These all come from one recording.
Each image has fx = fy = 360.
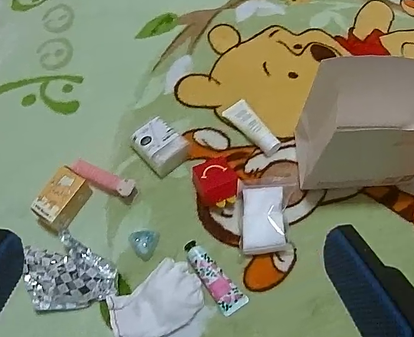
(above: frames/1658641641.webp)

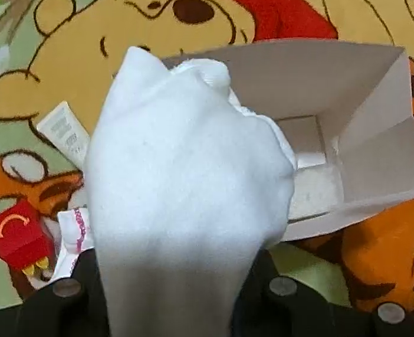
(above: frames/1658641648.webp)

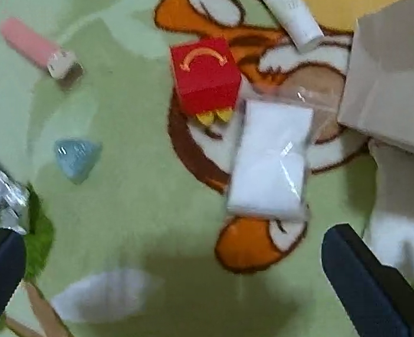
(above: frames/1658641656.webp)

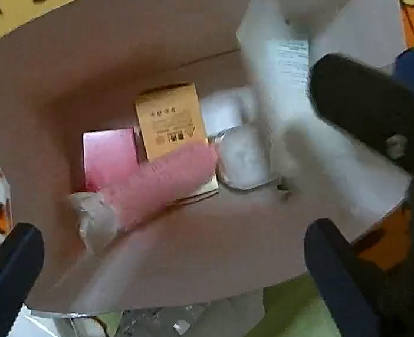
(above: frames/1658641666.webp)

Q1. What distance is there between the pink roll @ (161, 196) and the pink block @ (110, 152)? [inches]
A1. 1.8

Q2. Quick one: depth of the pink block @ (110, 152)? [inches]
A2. 9.4

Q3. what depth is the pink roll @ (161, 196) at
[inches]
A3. 9.2

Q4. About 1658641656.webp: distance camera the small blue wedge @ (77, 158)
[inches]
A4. 11.4

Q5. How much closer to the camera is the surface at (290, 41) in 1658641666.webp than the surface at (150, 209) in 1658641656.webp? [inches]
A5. 3.5

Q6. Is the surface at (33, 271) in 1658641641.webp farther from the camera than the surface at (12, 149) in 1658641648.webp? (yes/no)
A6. yes

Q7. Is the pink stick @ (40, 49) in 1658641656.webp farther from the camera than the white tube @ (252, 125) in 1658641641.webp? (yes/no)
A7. no

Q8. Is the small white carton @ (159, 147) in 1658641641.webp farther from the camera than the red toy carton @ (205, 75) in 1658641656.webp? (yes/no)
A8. yes

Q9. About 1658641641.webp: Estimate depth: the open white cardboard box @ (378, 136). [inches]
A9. 15.1

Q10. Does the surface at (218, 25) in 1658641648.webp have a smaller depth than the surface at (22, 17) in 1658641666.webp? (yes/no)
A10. no

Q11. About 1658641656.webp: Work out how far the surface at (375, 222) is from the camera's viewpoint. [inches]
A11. 11.0

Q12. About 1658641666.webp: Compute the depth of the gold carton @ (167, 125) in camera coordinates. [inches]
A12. 9.9

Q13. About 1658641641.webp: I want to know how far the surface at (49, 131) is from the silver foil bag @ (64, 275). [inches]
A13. 10.3

